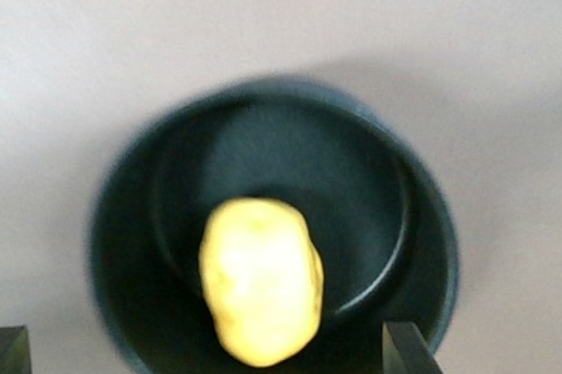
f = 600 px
Report the depth value at the yellow potato @ column 259, row 258. Measure in cm.

29.7 cm

To grasp the yellow potato @ column 259, row 258, what opening width is needed, in cm?

6.3 cm

